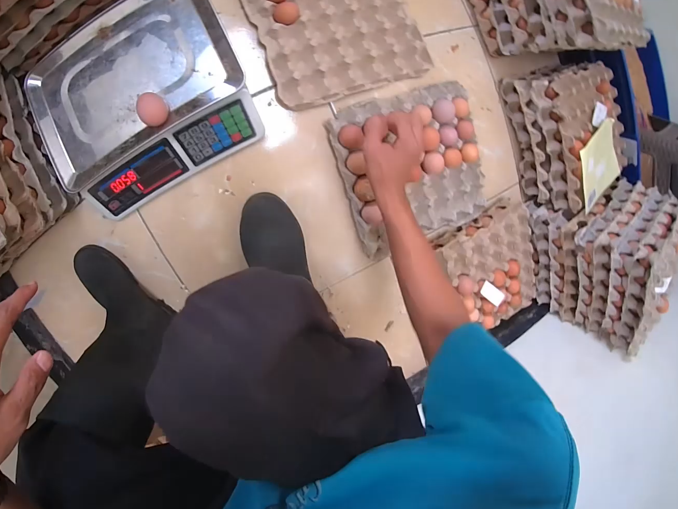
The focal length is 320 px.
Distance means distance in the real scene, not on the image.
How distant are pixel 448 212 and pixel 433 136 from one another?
0.181 meters

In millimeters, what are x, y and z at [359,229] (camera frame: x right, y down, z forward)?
(40, -48, 610)

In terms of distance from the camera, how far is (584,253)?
0.555m

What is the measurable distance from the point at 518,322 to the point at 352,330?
51.0cm

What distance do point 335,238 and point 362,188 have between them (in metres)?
0.121

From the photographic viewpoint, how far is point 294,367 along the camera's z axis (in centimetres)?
17.3

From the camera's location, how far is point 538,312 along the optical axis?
2.609 ft

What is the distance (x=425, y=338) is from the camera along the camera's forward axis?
420mm

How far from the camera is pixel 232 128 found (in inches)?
17.80

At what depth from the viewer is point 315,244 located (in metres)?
0.615

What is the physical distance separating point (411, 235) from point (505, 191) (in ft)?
1.404

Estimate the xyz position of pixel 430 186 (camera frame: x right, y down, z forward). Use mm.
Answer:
(193, -141, 640)

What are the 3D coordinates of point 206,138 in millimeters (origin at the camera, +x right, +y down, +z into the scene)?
(-205, -181, 445)

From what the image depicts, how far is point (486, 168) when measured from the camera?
0.678 meters

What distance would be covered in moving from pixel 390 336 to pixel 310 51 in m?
0.648

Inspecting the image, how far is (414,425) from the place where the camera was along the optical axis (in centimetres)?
30.8

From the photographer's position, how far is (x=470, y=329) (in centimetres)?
35.0
